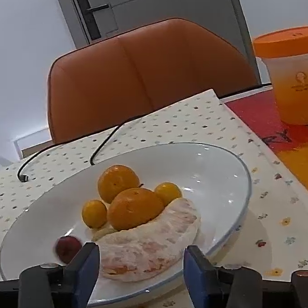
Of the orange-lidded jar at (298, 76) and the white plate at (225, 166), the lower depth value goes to the white plate.
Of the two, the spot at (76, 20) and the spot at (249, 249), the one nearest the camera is the spot at (249, 249).
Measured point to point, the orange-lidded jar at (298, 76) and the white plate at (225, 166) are 166 millimeters apart.
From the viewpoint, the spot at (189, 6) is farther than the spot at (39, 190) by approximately 1188 millimeters.
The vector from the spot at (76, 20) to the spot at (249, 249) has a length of 1648 millimeters.
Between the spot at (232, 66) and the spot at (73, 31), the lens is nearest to the spot at (232, 66).
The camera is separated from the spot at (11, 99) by 1723 millimeters.
